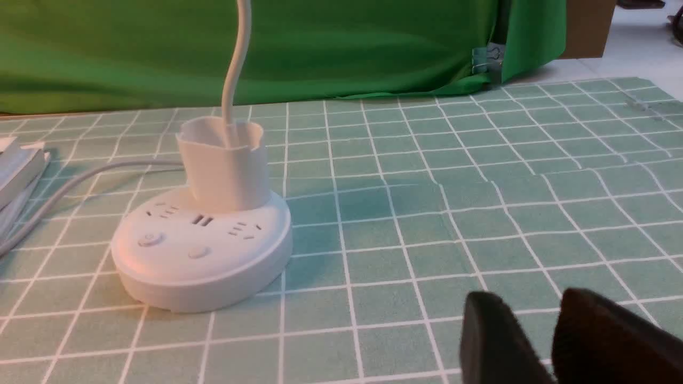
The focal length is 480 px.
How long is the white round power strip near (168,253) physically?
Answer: about 13.0 cm
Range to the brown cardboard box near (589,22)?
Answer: about 69.1 cm
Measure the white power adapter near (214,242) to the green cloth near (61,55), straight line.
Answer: about 41.4 cm
